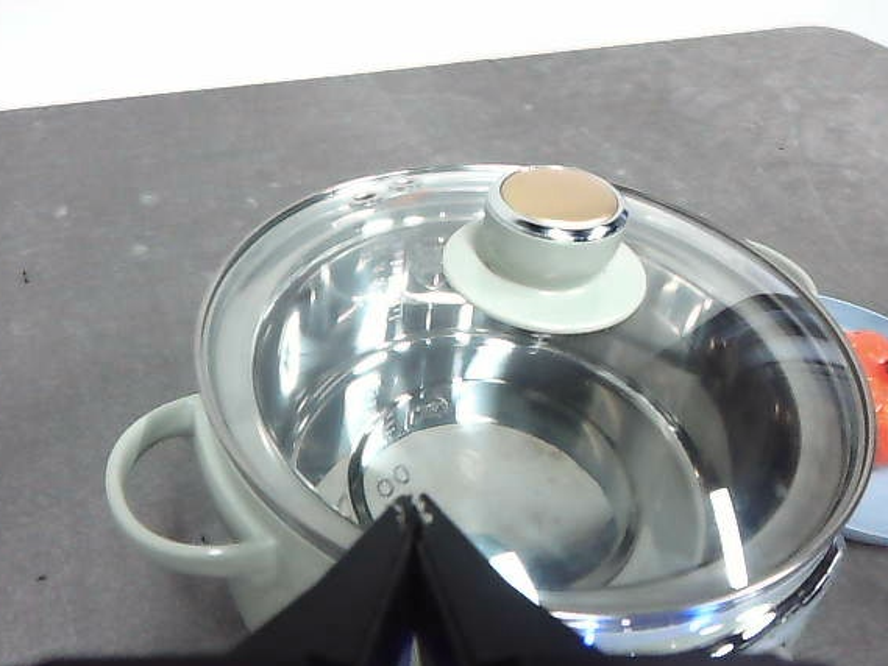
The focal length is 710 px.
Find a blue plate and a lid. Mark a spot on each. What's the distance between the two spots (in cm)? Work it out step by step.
Blue plate: pixel (874, 523), depth ≈ 37.2 cm
Lid: pixel (617, 421), depth ≈ 34.7 cm
Gap across the image ≈ 15.2 cm
Depth gap = 37.2 - 34.7 = 2.5 cm
Straight-line distance = √(gap across the image² + depth gap²) = √(15.2² + 2.5²) = 15.4 cm
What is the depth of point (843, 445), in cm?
23.8
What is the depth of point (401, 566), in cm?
10.6
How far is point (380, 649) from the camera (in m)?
0.090
